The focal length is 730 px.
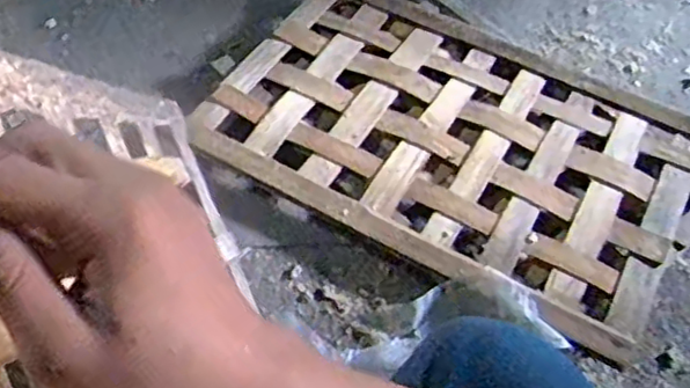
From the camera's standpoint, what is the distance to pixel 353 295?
0.74 meters

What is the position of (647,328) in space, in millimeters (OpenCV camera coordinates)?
(301, 133, 712)

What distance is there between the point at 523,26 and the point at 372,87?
0.24m

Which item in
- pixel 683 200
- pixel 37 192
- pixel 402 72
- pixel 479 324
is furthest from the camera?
pixel 402 72

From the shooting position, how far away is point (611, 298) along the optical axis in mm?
718

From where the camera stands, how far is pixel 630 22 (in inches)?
37.73

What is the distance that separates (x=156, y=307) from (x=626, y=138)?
70.5cm

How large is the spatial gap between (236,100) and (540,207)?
367 millimetres

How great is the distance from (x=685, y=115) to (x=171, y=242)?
0.79 m

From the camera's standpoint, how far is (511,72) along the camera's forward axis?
88.0 cm

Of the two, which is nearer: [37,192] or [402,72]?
[37,192]

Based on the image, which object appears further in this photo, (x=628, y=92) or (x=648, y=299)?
(x=628, y=92)

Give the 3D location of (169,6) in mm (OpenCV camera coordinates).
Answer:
(-237, -254, 988)

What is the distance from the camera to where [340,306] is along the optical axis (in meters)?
0.74

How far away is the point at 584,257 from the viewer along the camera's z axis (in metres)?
0.74

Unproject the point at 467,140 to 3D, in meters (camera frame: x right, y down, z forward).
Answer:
(0.140, -0.061, 0.825)

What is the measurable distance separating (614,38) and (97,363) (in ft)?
2.87

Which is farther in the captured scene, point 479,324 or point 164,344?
point 479,324

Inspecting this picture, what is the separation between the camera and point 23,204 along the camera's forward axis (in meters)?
0.23

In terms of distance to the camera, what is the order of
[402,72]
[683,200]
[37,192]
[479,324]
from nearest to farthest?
[37,192] < [479,324] < [683,200] < [402,72]

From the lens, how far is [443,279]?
2.366 ft

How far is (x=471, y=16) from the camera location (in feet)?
3.12

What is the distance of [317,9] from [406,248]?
37.1 centimetres
